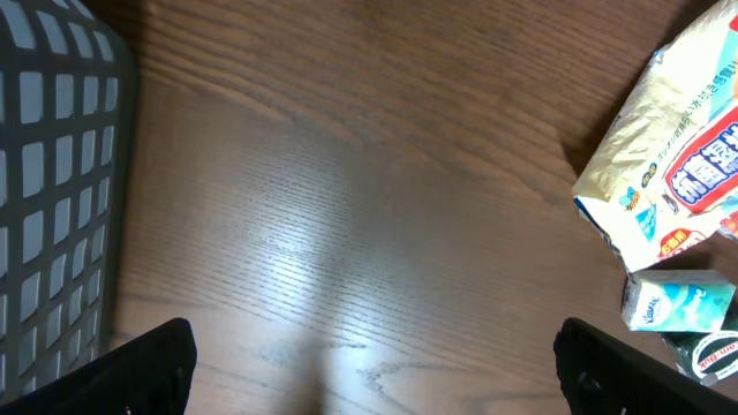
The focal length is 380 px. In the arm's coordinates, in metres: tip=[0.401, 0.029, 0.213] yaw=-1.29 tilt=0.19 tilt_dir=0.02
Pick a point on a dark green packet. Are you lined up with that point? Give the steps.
Dark green packet: pixel (703, 351)
Where the gripper would land: (357, 177)
Offset right in the picture ≈ 0.321 m
Offset up in the picture ≈ -0.158 m
Picture right, in the arm's axes = (cos(yaw), sin(yaw)) = (cos(-1.29), sin(-1.29)) = (0.277, -0.961)
Picture up, in the arm's axes = (-sin(yaw), cos(yaw)) = (0.961, 0.277)
Move = offset right × picture right + offset up × picture up = 0.321 × (0.277, -0.961) + (-0.158) × (0.961, 0.277) = (-0.063, -0.352) m
Target = tip + move = (0.401, 0.029) + (-0.063, -0.352) = (0.338, -0.323) m
Distance to move = √((-0.063)² + (-0.352)²) = 0.358 m
Lined up (within 0.02 m)? 0.358 ≥ 0.02, so no
